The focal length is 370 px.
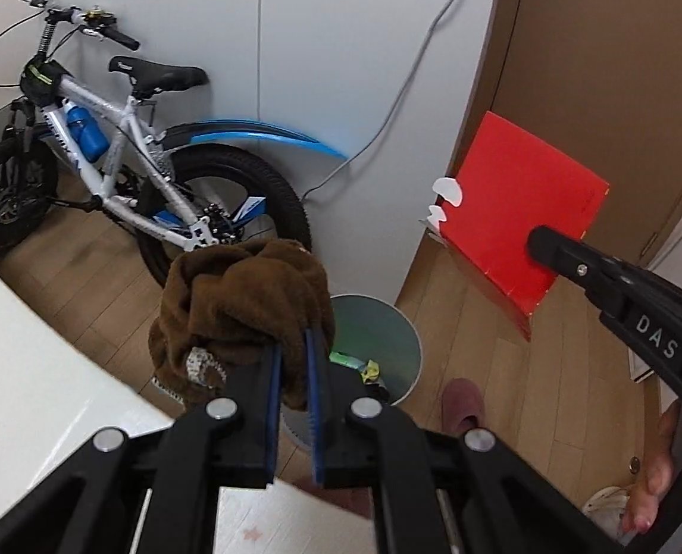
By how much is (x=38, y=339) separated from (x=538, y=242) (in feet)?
1.337

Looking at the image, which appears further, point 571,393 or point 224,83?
point 571,393

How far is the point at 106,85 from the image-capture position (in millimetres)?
757

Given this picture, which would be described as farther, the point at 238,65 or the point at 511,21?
the point at 511,21

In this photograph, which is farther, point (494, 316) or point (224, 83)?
point (494, 316)

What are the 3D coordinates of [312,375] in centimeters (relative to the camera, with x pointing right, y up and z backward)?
(-0.7, -2.7, -9.7)

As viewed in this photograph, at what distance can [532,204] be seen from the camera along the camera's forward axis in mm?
177

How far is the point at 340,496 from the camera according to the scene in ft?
2.019

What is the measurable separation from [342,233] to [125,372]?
0.629 meters

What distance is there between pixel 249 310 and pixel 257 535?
0.635ft

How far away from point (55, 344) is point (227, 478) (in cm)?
30.7

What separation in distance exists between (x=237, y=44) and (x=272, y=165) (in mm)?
282

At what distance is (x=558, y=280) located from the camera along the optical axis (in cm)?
117.6

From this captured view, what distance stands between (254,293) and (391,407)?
58 mm

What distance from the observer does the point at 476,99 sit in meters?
0.990

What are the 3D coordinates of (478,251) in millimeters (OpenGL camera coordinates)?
(83, 14, -208)

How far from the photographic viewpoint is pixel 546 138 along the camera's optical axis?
3.227ft

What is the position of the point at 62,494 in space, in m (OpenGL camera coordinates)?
(-0.052, -0.045, -0.046)

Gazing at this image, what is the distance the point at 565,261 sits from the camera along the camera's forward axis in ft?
0.505

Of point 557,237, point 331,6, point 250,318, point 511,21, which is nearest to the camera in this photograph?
point 250,318

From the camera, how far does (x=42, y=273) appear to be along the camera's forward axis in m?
0.874

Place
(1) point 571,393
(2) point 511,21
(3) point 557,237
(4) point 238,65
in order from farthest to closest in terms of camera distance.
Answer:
(1) point 571,393
(2) point 511,21
(4) point 238,65
(3) point 557,237

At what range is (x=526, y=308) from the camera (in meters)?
0.184
